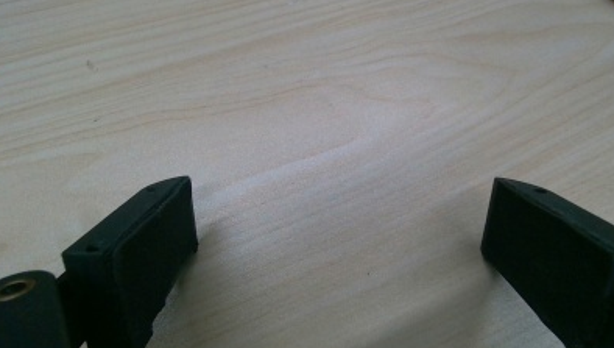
**What's the distance from my viewpoint to the spot at pixel (320, 208) in cm?**
I'd estimate 10.9 cm.

**Tell me: the spot at pixel (72, 39) or the spot at pixel (326, 334), which is nearer the camera?**
The spot at pixel (326, 334), I think.

**How far apart are the spot at pixel (242, 58) and the spot at pixel (72, 39) in real space, point to point in cm?**
That's roughly 7.5 cm.

**How far from the spot at pixel (326, 334) is the spot at pixel (566, 239) in cm?**
About 6.1 cm, straight-line.

**Estimate the distance between the camera and the spot at pixel (242, 58). (Unit: cm)**
Roughly 14.0 cm.

**Which of the spot at pixel (31, 46) and the spot at pixel (566, 239) is the camera farther from?**
The spot at pixel (31, 46), it's more distant.

**Guess how far the spot at pixel (368, 120) is from the lens. (Unit: cm)**
That's 12.4 cm.

